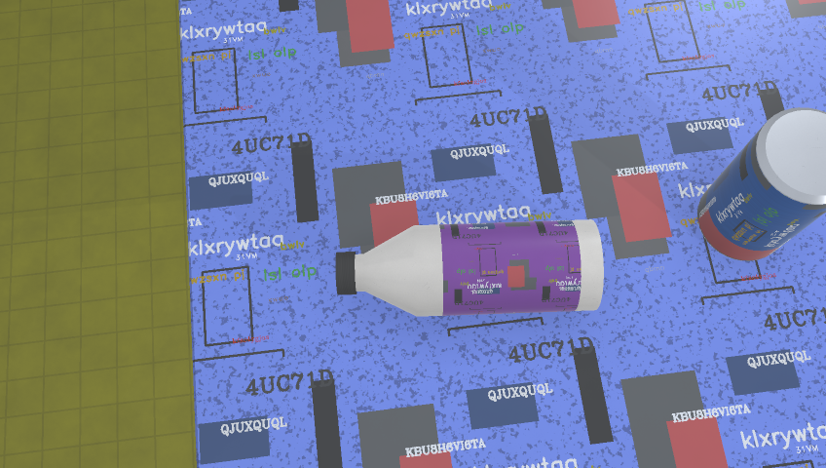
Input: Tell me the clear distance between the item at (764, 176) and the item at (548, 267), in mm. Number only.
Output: 89
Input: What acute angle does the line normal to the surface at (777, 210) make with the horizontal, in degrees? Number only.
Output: 0
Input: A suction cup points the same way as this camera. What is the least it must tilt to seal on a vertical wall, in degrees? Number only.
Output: 70
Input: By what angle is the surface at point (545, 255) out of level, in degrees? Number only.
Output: 4
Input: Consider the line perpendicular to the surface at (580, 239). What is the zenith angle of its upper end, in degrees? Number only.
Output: 17
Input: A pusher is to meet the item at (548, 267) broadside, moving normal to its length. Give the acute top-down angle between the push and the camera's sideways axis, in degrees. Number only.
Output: 87
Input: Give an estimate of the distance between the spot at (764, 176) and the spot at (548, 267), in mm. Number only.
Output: 144
